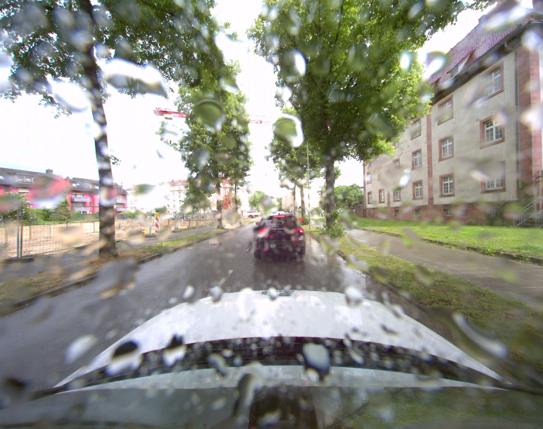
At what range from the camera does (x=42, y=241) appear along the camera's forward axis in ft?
105

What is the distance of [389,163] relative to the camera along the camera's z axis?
27.1 meters

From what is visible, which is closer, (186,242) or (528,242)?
(528,242)

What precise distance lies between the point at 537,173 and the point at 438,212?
7.37m

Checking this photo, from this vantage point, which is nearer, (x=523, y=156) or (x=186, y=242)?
(x=186, y=242)

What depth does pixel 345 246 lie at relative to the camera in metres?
8.35

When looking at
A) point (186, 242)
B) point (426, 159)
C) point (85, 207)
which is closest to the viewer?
point (186, 242)

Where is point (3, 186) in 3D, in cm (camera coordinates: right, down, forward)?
(-5993, -589, 4476)

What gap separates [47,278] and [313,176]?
1885 cm

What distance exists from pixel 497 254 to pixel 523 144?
12.3 metres

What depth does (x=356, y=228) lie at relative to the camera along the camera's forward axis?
52.8ft

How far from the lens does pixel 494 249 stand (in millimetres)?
6016

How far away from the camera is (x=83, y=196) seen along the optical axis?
59.7 m

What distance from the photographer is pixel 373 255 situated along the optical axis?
6.66m

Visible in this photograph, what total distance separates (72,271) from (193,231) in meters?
12.2

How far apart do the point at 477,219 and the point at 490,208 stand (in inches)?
43.4

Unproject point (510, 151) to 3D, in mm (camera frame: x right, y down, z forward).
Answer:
(15286, -3967, 13197)

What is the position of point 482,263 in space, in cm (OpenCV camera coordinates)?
(520, 124, 509)

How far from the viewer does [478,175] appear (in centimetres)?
1531

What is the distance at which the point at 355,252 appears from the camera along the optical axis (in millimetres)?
7130

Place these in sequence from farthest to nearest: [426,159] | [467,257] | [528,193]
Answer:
[426,159] > [528,193] > [467,257]

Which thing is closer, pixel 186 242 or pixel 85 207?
pixel 186 242

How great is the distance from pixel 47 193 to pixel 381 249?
76.2 meters
